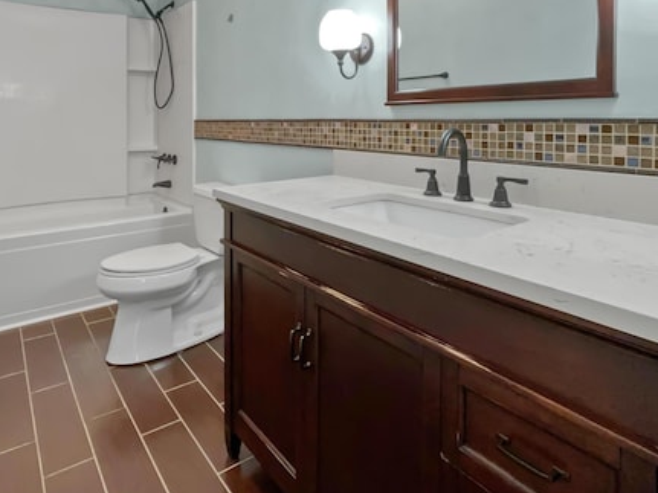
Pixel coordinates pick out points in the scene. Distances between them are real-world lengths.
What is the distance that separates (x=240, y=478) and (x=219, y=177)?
1764 mm

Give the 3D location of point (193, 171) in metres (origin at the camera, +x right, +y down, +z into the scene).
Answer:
(-0.93, -0.51, 3.09)

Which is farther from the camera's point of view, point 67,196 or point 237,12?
point 67,196

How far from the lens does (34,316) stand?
2.54 metres

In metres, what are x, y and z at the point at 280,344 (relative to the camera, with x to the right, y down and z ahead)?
(-0.14, 0.26, 1.29)

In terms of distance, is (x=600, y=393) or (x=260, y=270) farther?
(x=260, y=270)

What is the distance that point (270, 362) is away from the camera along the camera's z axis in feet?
4.39

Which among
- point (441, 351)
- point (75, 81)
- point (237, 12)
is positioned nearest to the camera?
point (441, 351)

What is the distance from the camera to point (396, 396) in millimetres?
966

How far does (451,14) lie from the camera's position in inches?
58.9

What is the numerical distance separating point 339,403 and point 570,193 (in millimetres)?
785

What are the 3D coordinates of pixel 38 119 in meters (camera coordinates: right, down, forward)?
(-2.04, -0.89, 3.04)

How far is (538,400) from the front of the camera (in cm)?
73

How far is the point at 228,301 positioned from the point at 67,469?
2.51ft

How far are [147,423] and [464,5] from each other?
1.83 meters

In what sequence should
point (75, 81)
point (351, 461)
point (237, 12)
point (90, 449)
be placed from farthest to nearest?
point (75, 81) > point (237, 12) > point (90, 449) > point (351, 461)

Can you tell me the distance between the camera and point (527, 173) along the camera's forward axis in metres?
1.34

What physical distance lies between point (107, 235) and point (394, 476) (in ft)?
7.84

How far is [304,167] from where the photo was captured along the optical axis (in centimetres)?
212

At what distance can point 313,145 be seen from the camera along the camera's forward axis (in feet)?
6.72

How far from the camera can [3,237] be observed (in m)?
2.39

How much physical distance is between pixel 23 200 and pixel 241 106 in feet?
5.88
